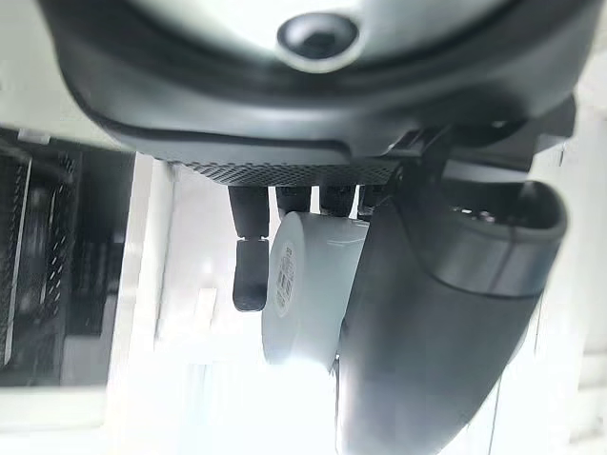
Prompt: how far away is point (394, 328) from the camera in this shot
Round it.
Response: 3 inches.

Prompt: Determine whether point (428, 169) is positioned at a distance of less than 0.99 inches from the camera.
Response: No.

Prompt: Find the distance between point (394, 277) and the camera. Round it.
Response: 3 inches.

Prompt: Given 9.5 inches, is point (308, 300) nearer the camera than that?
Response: Yes.

